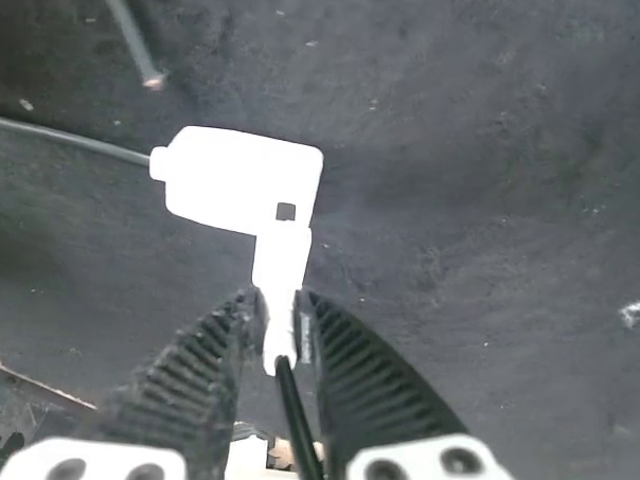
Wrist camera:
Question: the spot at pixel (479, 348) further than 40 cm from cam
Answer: No.

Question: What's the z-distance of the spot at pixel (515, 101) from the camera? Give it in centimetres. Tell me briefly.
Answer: Depth: 15.7 cm.

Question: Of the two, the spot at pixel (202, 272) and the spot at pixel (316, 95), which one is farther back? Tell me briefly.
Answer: The spot at pixel (202, 272), it's more distant.

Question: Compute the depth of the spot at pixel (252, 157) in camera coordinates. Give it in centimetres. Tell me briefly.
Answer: Somewhere near 15.7 cm.

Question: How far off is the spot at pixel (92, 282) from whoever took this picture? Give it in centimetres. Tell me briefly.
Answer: It's 20.7 cm away.

